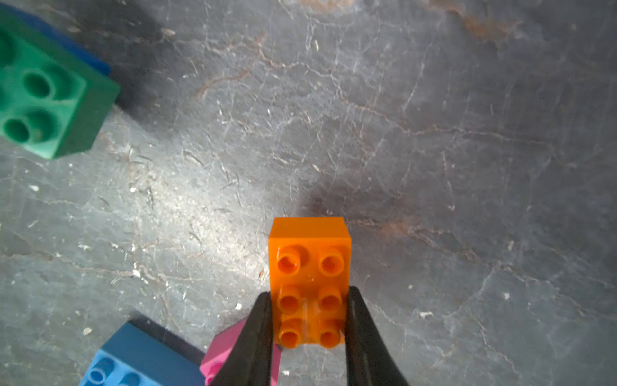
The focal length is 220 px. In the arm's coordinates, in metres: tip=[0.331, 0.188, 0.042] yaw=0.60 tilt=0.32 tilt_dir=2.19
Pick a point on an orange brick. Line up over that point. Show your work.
Orange brick: at (308, 254)
Spot straight below the gripper: (304, 310)
Gap right in the picture ≈ 0.001 m
Gap up in the picture ≈ 0.028 m
Picture right, in the arm's axes = (cos(yaw), sin(yaw)) = (cos(0.60), sin(0.60)) = (0.825, 0.565)
Picture up, in the arm's axes = (-sin(yaw), cos(yaw)) = (-0.565, 0.825)
Move = gap right × picture right + gap up × picture up = 0.001 × (0.825, 0.565) + 0.028 × (-0.565, 0.825) = (-0.015, 0.024) m
Target = tip + move = (0.331, 0.188) + (-0.015, 0.024) = (0.316, 0.212) m
Length of the move = √((-0.015)² + 0.024²) = 0.028 m
Already lined up (within 0.02 m)? 0.028 ≥ 0.02, so no
